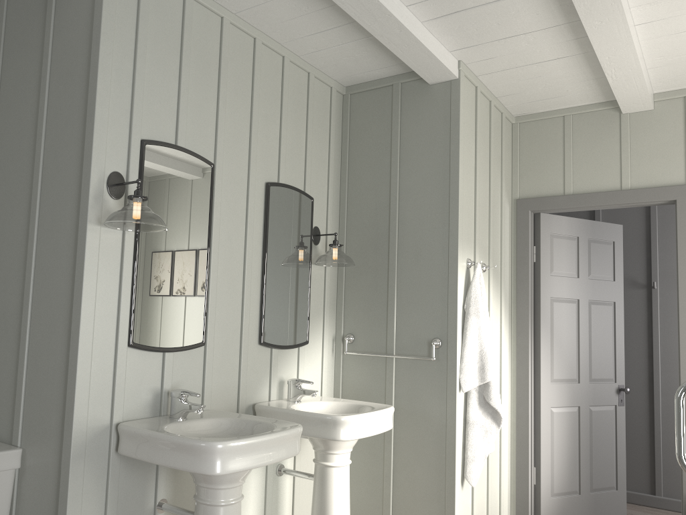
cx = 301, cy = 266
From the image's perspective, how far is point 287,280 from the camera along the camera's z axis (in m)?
3.17

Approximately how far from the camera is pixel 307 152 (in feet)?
11.0

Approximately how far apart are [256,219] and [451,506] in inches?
70.7

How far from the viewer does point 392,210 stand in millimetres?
3441

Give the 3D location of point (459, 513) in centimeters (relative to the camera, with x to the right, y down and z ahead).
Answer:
(83, 129, 311)

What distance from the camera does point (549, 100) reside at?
3794 millimetres

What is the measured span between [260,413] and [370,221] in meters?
1.33

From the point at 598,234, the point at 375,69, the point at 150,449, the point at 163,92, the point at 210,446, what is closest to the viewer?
the point at 210,446

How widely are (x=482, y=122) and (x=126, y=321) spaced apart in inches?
96.5

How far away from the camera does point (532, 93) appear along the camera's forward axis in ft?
12.1

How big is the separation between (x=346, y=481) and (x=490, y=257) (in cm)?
163

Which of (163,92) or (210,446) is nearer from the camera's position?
(210,446)

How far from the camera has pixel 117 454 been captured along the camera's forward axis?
2.26 m

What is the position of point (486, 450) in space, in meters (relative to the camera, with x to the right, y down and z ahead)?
(1.00, 0.99, 3.20)

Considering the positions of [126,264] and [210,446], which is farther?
[126,264]

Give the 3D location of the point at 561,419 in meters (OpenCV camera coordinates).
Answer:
(1.73, 1.02, 3.95)

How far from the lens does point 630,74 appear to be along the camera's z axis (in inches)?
124

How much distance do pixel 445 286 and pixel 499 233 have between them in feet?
2.78

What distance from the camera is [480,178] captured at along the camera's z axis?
3.55 m

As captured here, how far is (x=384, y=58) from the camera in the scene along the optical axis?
3.29 m

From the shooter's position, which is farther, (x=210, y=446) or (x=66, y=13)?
(x=66, y=13)

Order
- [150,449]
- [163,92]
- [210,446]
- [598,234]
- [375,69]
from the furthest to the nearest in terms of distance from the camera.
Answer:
[598,234] → [375,69] → [163,92] → [150,449] → [210,446]

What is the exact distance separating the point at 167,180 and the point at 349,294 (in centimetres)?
147
